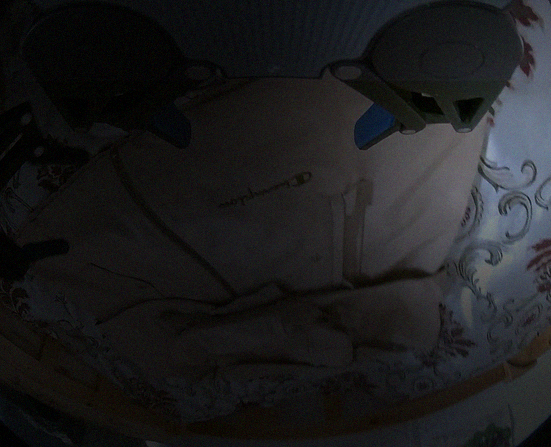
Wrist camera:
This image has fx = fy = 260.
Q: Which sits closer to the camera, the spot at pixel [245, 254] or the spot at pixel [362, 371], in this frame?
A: the spot at pixel [245, 254]
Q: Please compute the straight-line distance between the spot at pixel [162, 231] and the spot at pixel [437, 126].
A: approx. 252 mm
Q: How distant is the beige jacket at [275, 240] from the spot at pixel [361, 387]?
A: approx. 557 mm
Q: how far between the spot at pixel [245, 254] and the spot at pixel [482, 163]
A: approx. 250 mm
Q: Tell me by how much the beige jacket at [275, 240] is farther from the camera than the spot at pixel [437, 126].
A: approx. 86 mm
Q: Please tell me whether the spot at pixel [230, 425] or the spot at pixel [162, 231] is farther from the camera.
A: the spot at pixel [230, 425]
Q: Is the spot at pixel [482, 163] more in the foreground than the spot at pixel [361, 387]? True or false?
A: true
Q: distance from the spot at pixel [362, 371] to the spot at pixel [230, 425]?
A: approx. 455 mm
